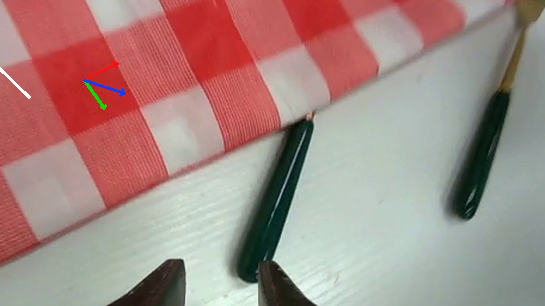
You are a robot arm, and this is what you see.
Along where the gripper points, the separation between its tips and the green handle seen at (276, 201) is 6 centimeters.
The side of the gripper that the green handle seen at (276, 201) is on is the right.
